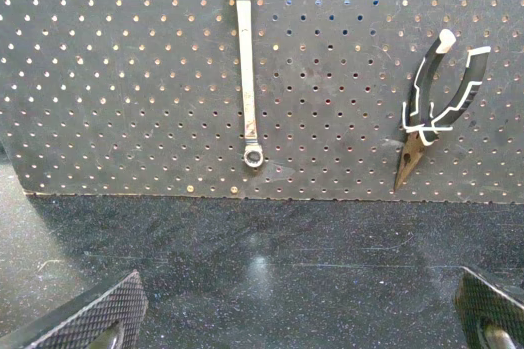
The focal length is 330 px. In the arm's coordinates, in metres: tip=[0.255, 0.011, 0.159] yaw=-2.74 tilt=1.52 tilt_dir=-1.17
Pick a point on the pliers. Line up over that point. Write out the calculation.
Pliers: pixel (424, 124)
Spot straight below the gripper: below the image
Error right in the image: about 0.118 m
Error up in the image: about 0.252 m
Image right, in the arm's axes = (cos(yaw), sin(yaw)) = (cos(-2.74), sin(-2.74)) = (-0.920, -0.391)
Image up, in the arm's axes = (-sin(yaw), cos(yaw)) = (0.391, -0.920)
Move = error right * image right + error up * image up = 0.118 * (-0.920, -0.391) + 0.252 * (0.391, -0.920) = (-0.010, -0.278) m
New position = tip + move = (0.255, 0.011) + (-0.010, -0.278) = (0.245, -0.267) m
Distance to move = sqrt((-0.010)^2 + (-0.278)^2) = 0.278 m
Lined up before the move (within 0.02 m)? 0.278 >= 0.02, so no
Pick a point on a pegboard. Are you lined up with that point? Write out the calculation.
Pegboard: pixel (111, 80)
Spot straight below the gripper: below the image
Error right in the image: about -0.203 m
Error up in the image: about 0.251 m
Image right, in the arm's axes = (cos(yaw), sin(yaw)) = (cos(-2.74), sin(-2.74)) = (-0.920, -0.391)
Image up, in the arm's axes = (-sin(yaw), cos(yaw)) = (0.391, -0.920)
Move = error right * image right + error up * image up = -0.203 * (-0.920, -0.391) + 0.251 * (0.391, -0.920) = (0.285, -0.152) m
New position = tip + move = (0.255, 0.011) + (0.285, -0.152) = (0.540, -0.141) m
Distance to move = sqrt(0.285^2 + (-0.152)^2) = 0.323 m
Lined up (within 0.02 m)? 0.323 >= 0.02, so no
